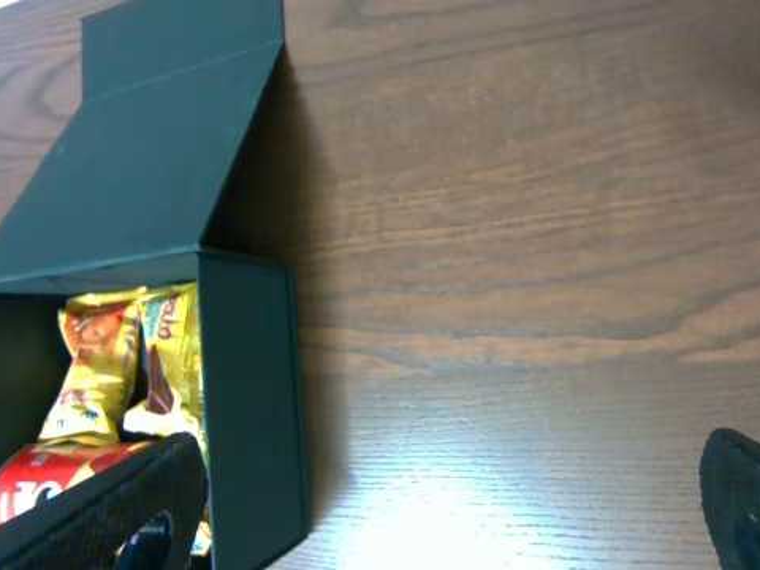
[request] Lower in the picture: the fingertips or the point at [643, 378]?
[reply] the fingertips
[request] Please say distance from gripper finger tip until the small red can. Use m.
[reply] 0.345 m
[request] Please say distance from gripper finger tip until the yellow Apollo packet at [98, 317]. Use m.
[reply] 0.366 m
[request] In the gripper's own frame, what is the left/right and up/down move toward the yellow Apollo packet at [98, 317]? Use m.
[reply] 0.249 m left, 0.103 m down
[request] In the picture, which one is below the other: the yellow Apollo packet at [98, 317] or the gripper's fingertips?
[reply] the gripper's fingertips
